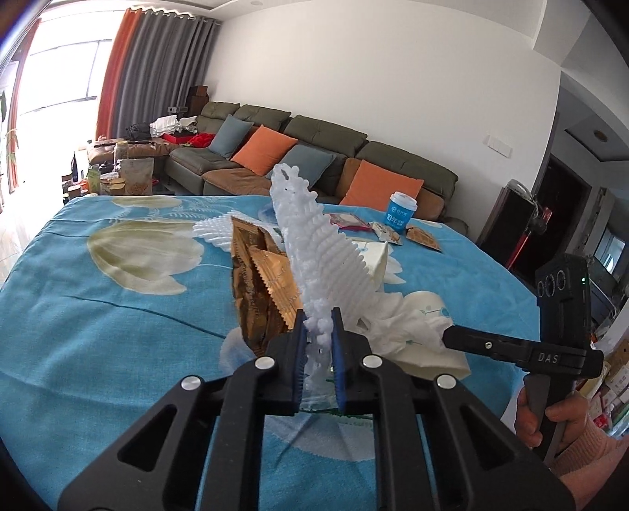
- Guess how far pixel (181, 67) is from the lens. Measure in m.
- ~2.29 m
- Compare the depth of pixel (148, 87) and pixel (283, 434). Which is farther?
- pixel (148, 87)
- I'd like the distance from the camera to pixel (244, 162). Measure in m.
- ~1.81 m
